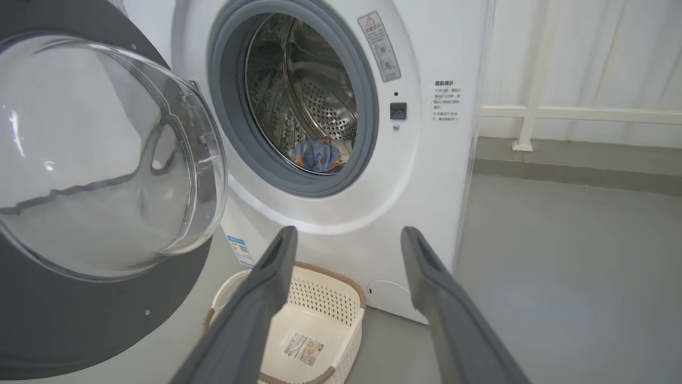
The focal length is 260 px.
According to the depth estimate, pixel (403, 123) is 0.34 m from the camera.
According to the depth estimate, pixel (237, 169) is 0.55 m from the camera.
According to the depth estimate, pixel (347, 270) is 0.53 m from the camera.
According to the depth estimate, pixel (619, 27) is 0.73 m from the camera.
